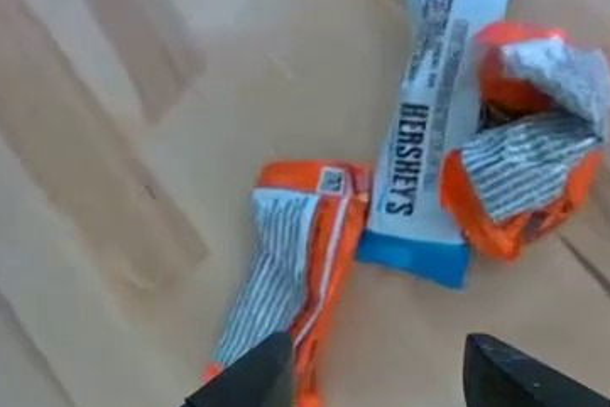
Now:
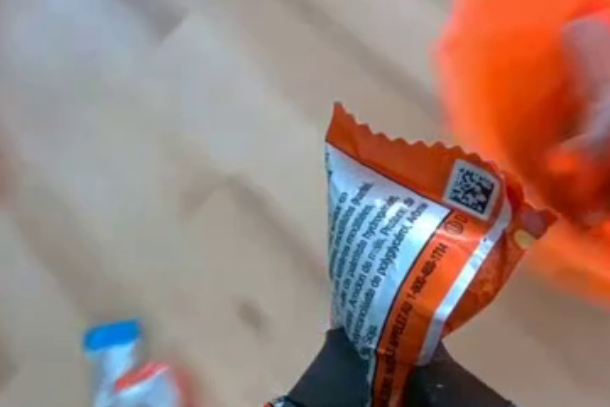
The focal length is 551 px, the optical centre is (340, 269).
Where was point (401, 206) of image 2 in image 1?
moved
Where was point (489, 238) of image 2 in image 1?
moved
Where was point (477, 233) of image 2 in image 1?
moved
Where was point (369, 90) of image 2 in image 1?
out of view
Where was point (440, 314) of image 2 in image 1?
moved
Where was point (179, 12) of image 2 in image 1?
out of view
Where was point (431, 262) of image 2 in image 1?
moved
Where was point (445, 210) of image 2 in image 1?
moved
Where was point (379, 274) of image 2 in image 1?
moved
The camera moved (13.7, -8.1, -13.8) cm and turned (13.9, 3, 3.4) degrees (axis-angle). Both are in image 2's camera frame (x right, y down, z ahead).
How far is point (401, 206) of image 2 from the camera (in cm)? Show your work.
In image 1: it moved, so can't triangulate
Estimated depth: about 8.8 cm
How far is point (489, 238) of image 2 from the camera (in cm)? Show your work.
In image 1: it moved, so can't triangulate
Estimated depth: about 8.6 cm
